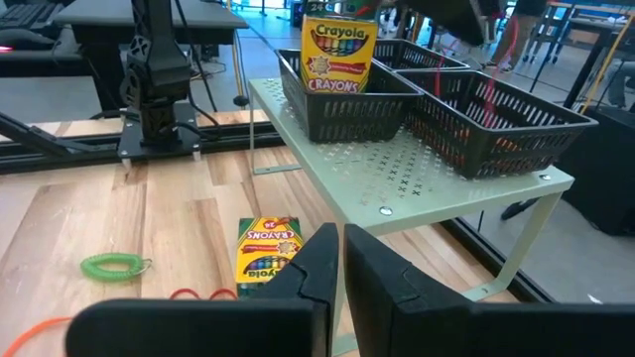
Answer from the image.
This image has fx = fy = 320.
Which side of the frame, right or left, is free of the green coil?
right
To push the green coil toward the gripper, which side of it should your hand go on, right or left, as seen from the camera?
left
